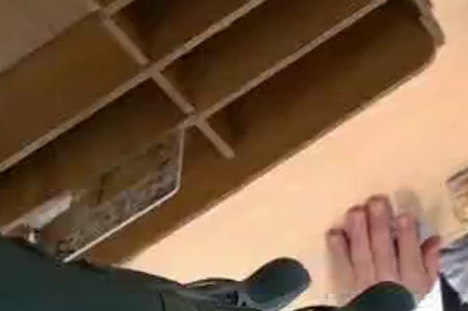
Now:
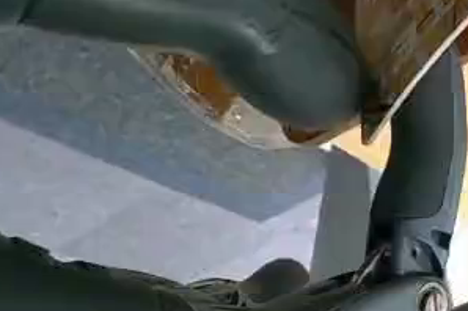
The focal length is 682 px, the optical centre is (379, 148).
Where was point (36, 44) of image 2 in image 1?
out of view
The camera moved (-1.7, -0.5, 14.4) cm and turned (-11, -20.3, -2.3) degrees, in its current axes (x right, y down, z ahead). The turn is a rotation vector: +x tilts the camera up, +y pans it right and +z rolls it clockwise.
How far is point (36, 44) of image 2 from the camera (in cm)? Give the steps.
In image 1: out of view, so can't triangulate
Estimated depth ≈ 135.2 cm
